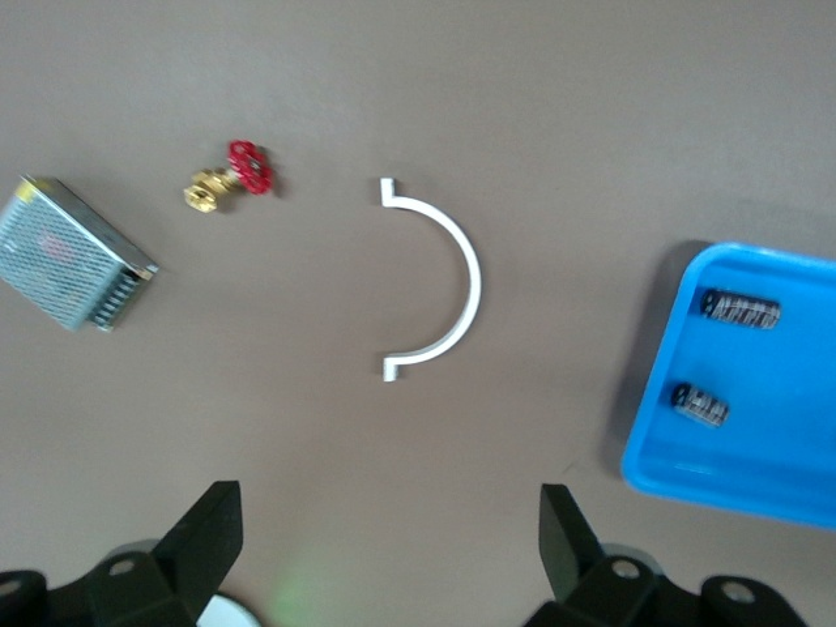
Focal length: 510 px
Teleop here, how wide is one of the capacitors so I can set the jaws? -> About 2.9 cm across.
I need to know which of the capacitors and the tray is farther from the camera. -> The tray is more distant.
